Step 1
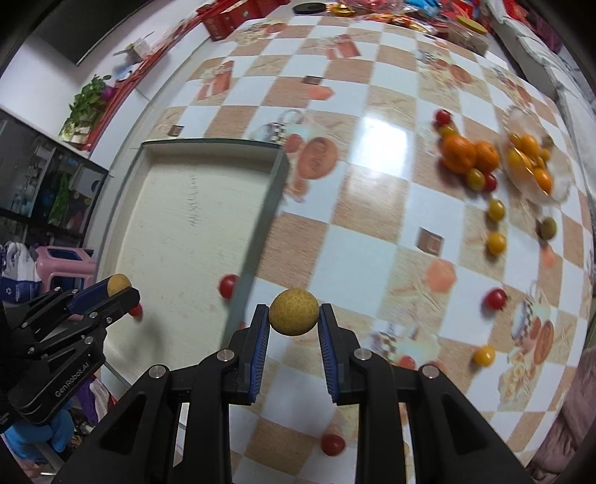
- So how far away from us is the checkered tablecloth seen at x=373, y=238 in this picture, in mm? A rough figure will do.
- About 188 mm.
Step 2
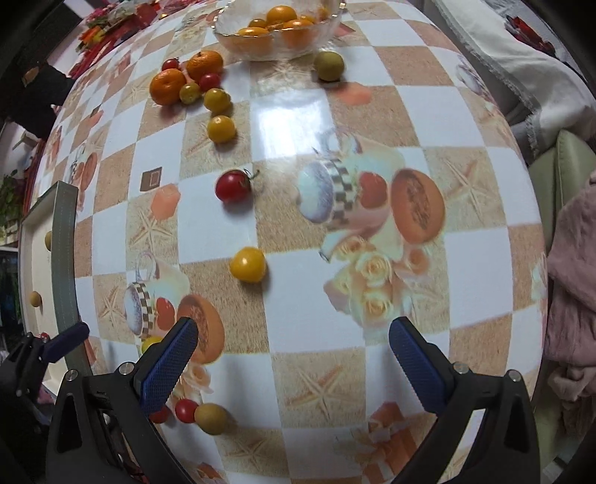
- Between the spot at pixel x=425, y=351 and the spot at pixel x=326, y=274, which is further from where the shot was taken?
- The spot at pixel x=326, y=274.
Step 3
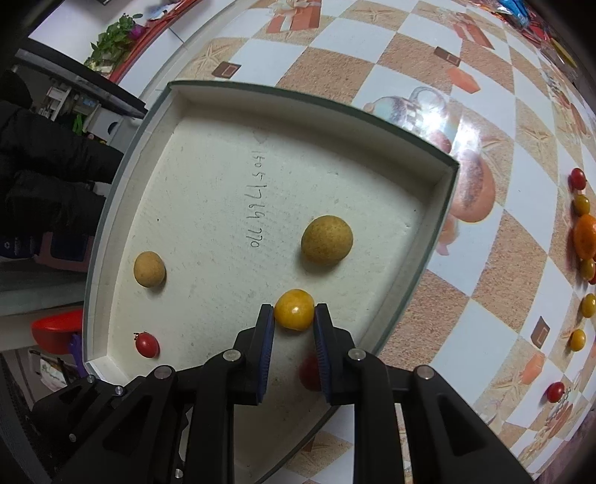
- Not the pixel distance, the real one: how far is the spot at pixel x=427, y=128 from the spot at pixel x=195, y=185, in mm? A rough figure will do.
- About 165 mm.
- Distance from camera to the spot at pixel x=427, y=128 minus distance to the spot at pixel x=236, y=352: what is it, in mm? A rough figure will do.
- About 38 mm.
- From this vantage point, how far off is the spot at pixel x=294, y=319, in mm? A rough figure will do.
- About 110 mm.
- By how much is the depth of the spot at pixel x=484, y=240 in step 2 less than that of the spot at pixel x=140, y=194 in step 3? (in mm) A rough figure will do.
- 40 mm.
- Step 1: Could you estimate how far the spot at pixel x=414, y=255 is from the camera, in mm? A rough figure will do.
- About 178 mm.
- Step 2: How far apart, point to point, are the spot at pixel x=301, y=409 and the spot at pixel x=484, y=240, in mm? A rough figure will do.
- About 177 mm.
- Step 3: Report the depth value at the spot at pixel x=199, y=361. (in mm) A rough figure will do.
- About 144 mm.
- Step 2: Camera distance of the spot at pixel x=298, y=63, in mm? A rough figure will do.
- About 155 mm.
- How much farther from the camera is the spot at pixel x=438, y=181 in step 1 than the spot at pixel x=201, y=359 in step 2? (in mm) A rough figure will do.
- 36 mm.
